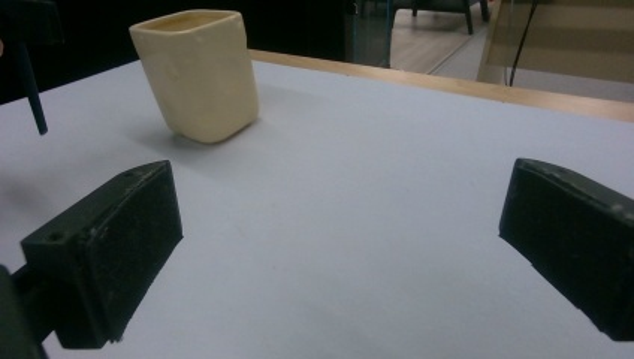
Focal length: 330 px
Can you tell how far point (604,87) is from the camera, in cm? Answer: 189.4 centimeters
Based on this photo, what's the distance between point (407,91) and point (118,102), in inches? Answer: 15.3 inches
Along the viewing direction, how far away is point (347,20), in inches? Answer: 61.1 inches
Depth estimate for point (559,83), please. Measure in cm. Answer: 196.3 centimeters
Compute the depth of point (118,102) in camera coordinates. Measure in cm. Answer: 44.7 centimeters
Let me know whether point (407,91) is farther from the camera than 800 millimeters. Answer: nope
